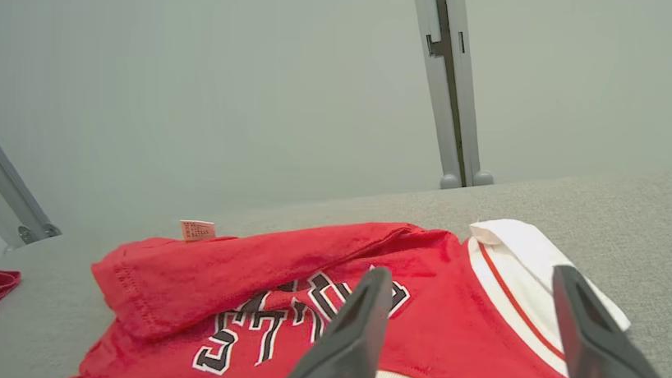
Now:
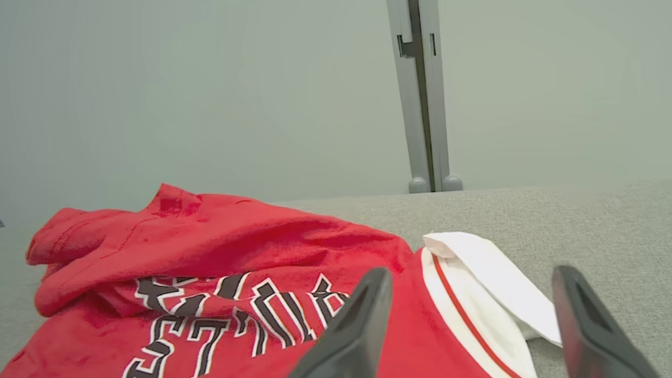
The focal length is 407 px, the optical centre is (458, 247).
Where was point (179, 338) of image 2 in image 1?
[242, 327]
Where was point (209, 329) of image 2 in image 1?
[269, 319]
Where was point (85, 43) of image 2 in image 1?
[132, 58]
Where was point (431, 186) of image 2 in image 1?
[462, 183]
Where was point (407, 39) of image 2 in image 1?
[435, 38]
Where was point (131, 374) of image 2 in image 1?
[200, 360]
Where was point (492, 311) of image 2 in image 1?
[538, 295]
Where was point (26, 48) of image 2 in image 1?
[78, 65]
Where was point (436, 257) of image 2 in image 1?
[482, 244]
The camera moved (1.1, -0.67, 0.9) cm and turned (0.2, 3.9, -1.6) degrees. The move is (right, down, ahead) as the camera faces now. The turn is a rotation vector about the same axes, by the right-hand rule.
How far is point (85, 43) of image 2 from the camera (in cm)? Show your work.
In image 1: (132, 58)
Lens distortion: too large to triangulate
Depth ≈ 69.7 cm
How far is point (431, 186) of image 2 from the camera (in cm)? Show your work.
In image 1: (462, 183)
Lens distortion: small
With the camera's turn undone = (462, 183) rotated by (-0.2, -3.9, 1.6) degrees = (436, 184)
Disparity in x = 436 − 431 = 5 px, too small to triangulate
Depth ≈ 85.7 cm
